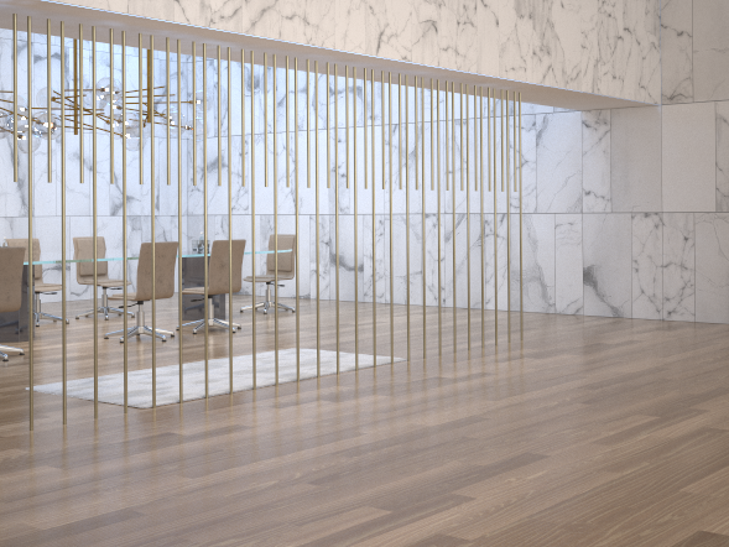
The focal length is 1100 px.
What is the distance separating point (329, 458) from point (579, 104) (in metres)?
7.99

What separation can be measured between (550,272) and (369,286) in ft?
9.34

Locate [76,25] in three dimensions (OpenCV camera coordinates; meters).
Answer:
(-1.86, -1.60, 6.92)

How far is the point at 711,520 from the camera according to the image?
467 centimetres

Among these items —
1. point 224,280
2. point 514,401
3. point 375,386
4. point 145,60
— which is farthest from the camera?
point 145,60

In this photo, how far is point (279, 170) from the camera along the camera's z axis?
652 inches

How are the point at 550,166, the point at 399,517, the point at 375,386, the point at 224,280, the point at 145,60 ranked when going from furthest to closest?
the point at 145,60
the point at 550,166
the point at 224,280
the point at 375,386
the point at 399,517

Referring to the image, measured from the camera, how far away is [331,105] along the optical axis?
1588cm

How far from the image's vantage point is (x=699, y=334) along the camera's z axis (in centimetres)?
1152

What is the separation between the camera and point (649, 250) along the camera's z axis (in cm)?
1307

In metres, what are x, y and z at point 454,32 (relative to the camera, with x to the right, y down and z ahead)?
(0.78, -2.08, 9.42)

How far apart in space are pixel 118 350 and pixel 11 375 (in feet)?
5.40

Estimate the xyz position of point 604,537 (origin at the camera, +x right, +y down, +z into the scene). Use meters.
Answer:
(0.93, 1.02, 4.41)

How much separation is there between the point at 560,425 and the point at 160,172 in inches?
464

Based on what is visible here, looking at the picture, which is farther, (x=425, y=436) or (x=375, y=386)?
(x=375, y=386)

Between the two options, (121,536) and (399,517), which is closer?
(121,536)

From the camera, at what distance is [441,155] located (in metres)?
14.8

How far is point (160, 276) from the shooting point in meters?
11.0

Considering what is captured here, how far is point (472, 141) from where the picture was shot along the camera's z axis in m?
14.5

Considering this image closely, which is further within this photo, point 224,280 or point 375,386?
point 224,280

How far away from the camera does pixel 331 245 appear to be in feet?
52.5

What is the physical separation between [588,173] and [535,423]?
23.9 feet

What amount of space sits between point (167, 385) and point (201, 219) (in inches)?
389
